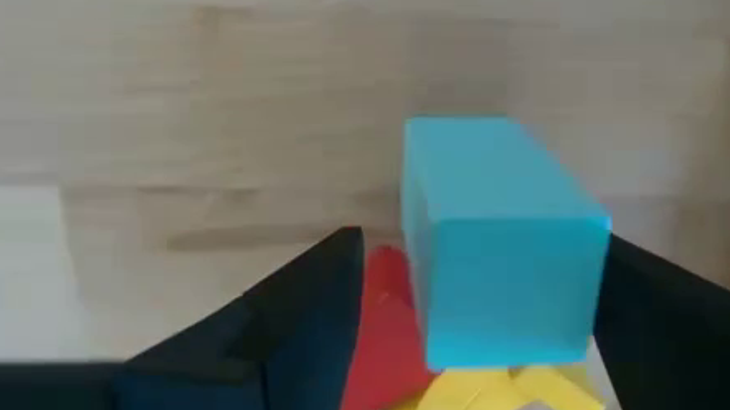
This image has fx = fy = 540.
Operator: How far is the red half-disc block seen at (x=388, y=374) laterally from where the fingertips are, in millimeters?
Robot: left: 20 millimeters
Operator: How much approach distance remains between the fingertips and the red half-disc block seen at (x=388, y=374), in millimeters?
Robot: 16 millimeters
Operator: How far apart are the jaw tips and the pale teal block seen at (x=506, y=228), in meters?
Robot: 0.028 meters
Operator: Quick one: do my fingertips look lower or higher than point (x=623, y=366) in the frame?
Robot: higher
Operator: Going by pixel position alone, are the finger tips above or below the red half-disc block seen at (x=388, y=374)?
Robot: above
